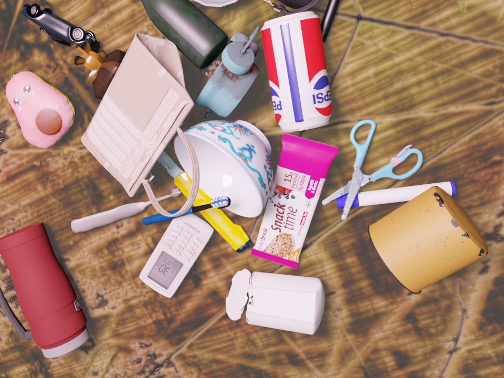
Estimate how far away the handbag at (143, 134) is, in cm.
59.3
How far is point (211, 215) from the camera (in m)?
0.678
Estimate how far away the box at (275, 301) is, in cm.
66.5
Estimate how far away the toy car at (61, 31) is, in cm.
66.3
